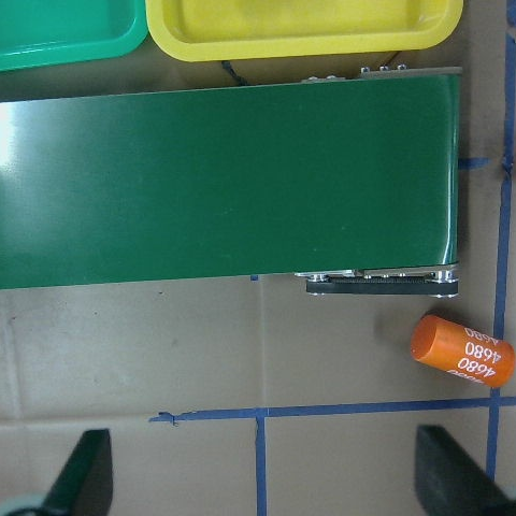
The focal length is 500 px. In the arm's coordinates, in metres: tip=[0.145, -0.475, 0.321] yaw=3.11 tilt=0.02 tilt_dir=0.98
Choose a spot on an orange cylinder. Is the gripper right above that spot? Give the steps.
Orange cylinder: pixel (454, 348)
Going straight down, the gripper lands at: (241, 281)
Gap right in the picture ≈ 0.195 m
Gap up in the picture ≈ -0.061 m
Picture right, in the arm's axes = (cos(yaw), sin(yaw)) = (cos(3.11), sin(3.11)) = (-1.000, 0.032)
Picture up, in the arm's axes = (-sin(yaw), cos(yaw)) = (-0.032, -1.000)
Move = gap right × picture right + gap up × picture up = 0.195 × (-1.000, 0.032) + (-0.061) × (-0.032, -1.000) = (-0.193, 0.067) m
New position = tip + move = (0.145, -0.475) + (-0.193, 0.067) = (-0.048, -0.408) m
Length of the move = √((-0.193)² + 0.067²) = 0.204 m
Lined up (within 0.02 m)? 0.204 ≥ 0.02, so no
